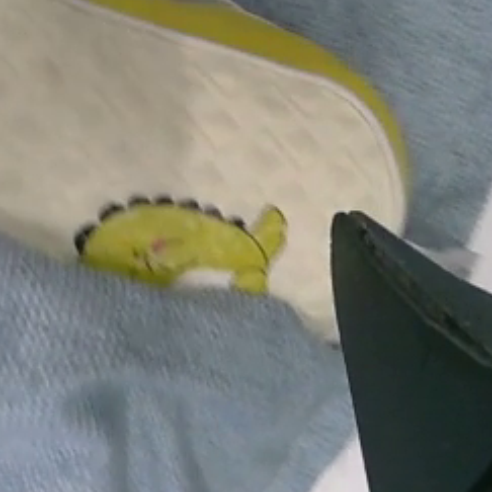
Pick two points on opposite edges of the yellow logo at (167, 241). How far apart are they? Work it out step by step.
Real size ≈ 6.0 cm
Opposite edges: (78, 234), (279, 251)
Apparent size = √((279 - 78)² + (251 - 234)²) = 202 px
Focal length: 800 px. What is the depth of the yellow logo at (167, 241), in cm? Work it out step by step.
Depth = focal length × real size / apparent size = 800 × 6.0 / 202 = 23.8 cm
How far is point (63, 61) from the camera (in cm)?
21.3
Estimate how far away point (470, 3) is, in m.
0.304
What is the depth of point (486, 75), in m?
0.313
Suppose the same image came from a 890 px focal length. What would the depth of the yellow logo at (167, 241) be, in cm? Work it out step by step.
Depth = focal length × real size / apparent size = 890 × 6.0 / 202 = 26.4 cm
